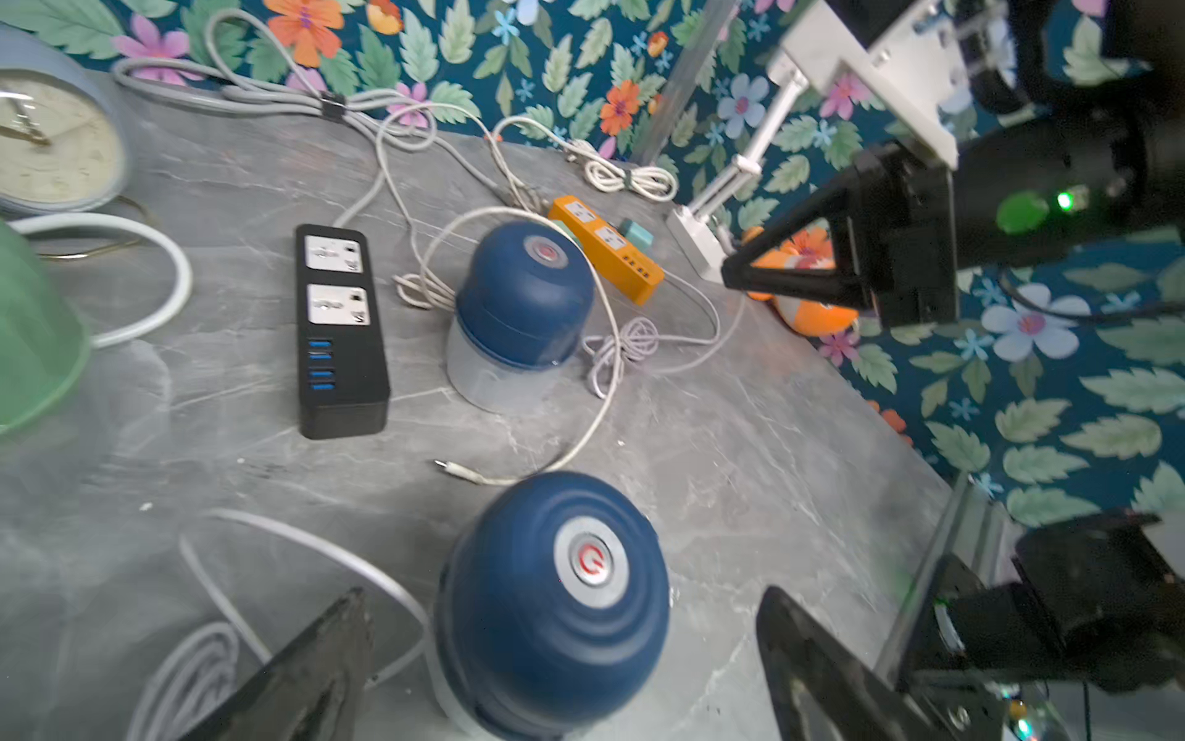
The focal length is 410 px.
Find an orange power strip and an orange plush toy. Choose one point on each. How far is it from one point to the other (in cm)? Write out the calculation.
Orange power strip: at (619, 260), depth ~ 49.0 cm
Orange plush toy: at (812, 317), depth ~ 60.6 cm
Offset in the image plane ~ 30.1 cm
Depth offset = 60.6 - 49.0 = 11.6 cm
Total distance = sqrt(offset in the image plane**2 + depth offset**2) = sqrt(30.1**2 + 11.6**2) = 32.3 cm
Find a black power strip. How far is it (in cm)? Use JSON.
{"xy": [343, 381], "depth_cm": 24.4}
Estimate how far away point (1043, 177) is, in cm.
16.8
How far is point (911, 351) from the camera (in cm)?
61.7
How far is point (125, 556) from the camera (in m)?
0.182
